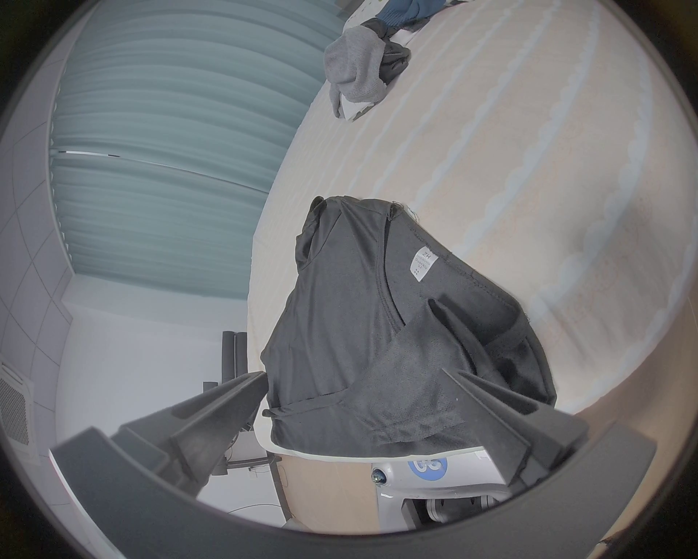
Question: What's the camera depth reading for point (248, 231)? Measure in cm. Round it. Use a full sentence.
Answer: Measured from the camera, point (248, 231) is 172cm away.

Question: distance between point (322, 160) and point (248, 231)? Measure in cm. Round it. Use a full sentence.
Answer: The distance of point (322, 160) from point (248, 231) is about 159cm.

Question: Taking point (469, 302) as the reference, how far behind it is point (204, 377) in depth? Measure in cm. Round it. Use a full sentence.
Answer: Seen from the camera, point (204, 377) lies further off than point (469, 302) by about 153cm.

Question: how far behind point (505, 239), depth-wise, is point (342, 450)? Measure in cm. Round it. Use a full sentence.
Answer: The depth of point (342, 450) minus the depth of point (505, 239) comes out to 10cm.

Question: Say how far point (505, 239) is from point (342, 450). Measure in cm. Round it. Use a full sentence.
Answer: The actual distance between point (505, 239) and point (342, 450) is close to 32cm.

